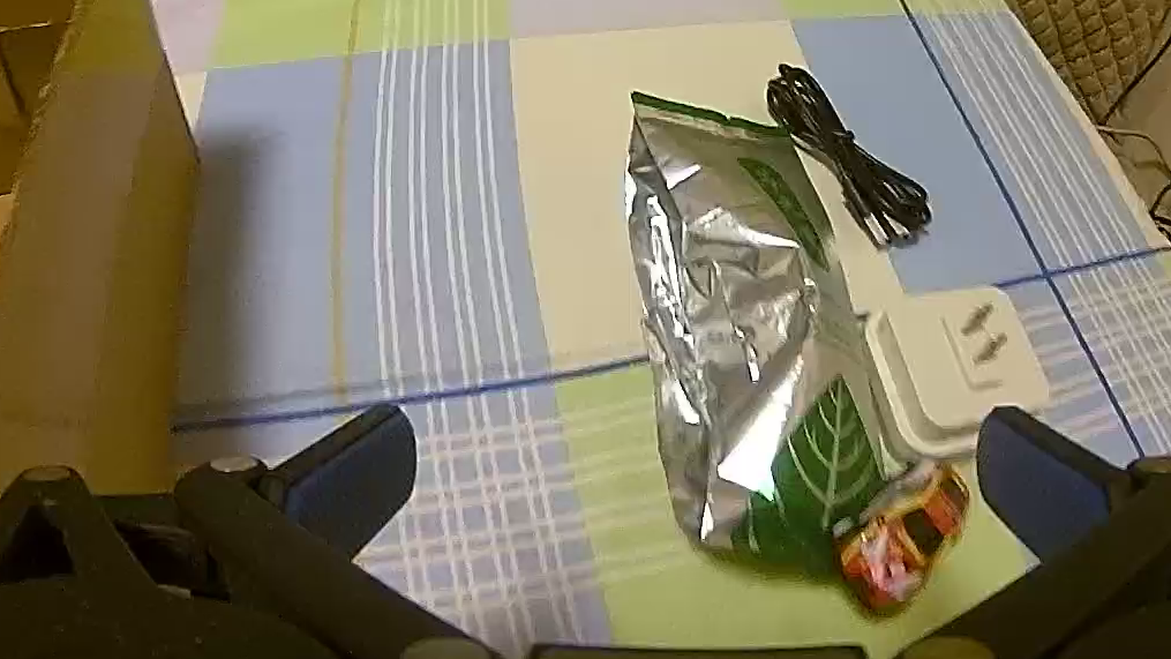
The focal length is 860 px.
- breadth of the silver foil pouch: 0.074 metres
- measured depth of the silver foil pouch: 0.258 metres
